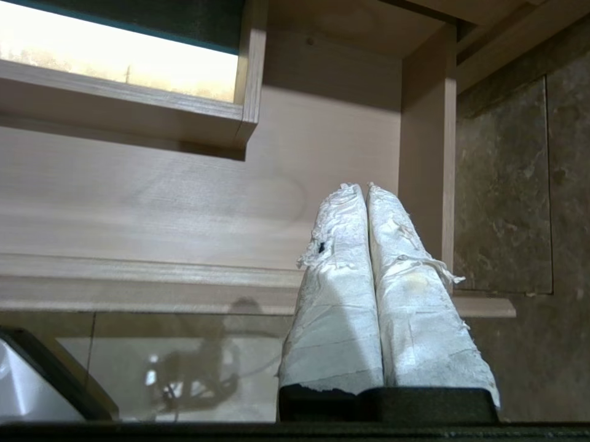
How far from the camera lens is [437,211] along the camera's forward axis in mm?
544

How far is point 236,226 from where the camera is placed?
0.55m

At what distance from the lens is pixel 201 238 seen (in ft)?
1.75

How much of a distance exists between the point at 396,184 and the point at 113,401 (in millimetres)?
564

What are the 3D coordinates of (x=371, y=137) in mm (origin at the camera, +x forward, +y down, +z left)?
(621, -133, -122)

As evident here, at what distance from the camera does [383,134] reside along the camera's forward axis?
0.63 meters

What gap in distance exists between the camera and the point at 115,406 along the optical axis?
2.107 feet

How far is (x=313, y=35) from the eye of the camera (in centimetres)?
59.4

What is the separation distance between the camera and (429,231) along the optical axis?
55.5 cm

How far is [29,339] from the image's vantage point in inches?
20.78

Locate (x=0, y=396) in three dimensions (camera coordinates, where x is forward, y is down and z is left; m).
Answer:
(0.458, 0.192, 0.320)

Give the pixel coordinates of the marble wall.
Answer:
[549,215]
